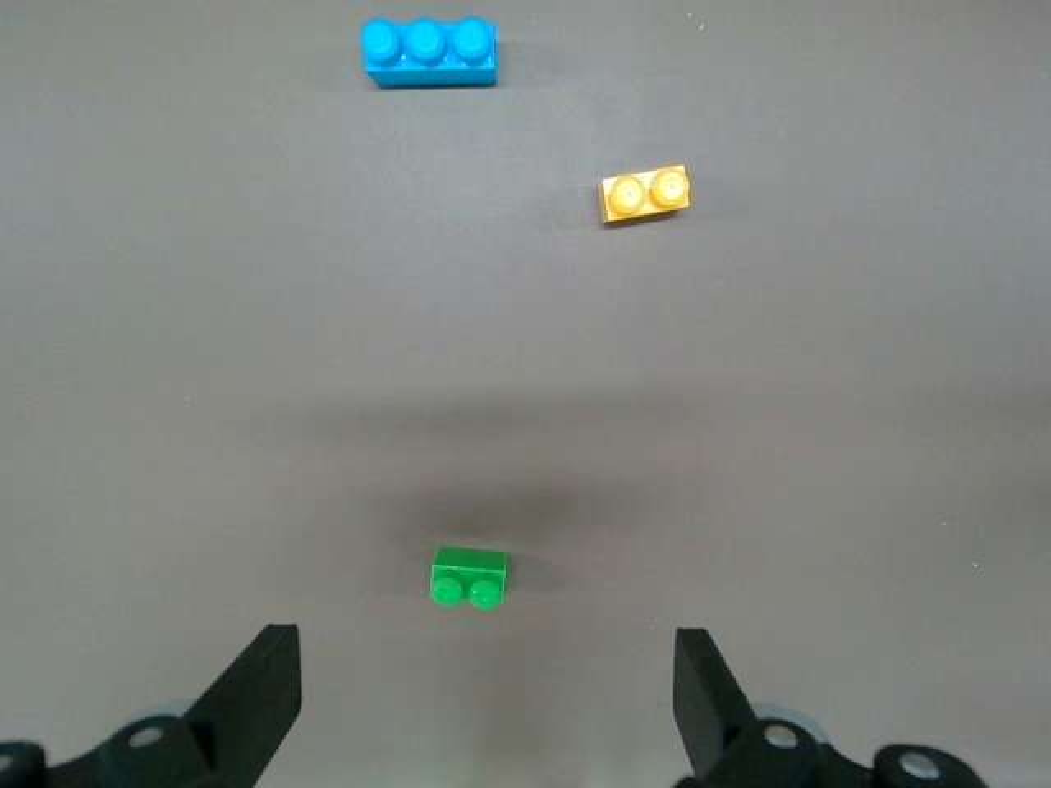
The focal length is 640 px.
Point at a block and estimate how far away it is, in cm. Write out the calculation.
Location: (424, 53)
Edge pixels: (363, 53), (496, 51)
Size in pixels = √((496 - 363)² + (53 - 51)²) = 133 px
Real size ≈ 9.3 cm
Depth = focal length · real size / size in pixels = 640 · 9.3 / 133 = 44.8 cm
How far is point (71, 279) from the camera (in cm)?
51.1
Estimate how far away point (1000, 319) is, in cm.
53.5
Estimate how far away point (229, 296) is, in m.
0.517
